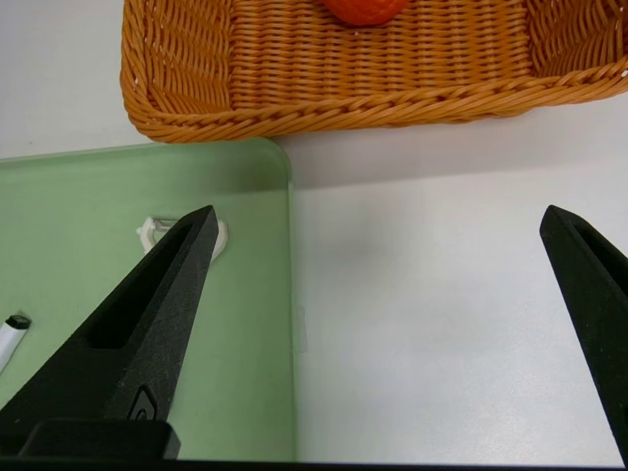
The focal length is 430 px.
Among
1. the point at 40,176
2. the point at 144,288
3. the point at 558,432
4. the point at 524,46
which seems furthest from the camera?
the point at 40,176

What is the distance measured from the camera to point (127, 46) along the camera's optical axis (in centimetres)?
26.0

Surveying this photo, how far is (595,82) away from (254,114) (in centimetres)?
18.0

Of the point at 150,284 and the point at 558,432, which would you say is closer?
the point at 150,284

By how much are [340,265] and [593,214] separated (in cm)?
17.7

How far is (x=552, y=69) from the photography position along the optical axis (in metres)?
0.268

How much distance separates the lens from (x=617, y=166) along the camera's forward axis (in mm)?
281

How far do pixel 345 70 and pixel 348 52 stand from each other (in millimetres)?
14

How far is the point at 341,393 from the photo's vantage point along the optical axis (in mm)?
283

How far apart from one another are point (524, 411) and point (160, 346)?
25.7 cm

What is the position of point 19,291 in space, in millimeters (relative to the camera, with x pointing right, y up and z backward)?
(-226, -43, -340)

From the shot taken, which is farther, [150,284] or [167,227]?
[167,227]

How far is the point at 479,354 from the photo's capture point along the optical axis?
27.2cm

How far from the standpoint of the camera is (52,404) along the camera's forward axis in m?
0.064

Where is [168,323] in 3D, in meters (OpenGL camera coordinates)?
(-0.029, -0.018, -0.087)

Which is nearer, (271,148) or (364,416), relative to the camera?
(364,416)

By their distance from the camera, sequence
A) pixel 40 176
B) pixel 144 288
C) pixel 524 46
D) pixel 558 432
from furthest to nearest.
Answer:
pixel 40 176
pixel 524 46
pixel 558 432
pixel 144 288

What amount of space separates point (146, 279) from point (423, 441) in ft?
0.789

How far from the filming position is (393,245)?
0.976 feet

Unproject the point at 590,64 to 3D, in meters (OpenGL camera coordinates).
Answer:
(0.158, 0.098, -0.231)

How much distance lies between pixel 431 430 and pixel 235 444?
0.429 ft

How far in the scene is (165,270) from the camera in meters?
0.095

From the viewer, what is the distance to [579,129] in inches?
11.44
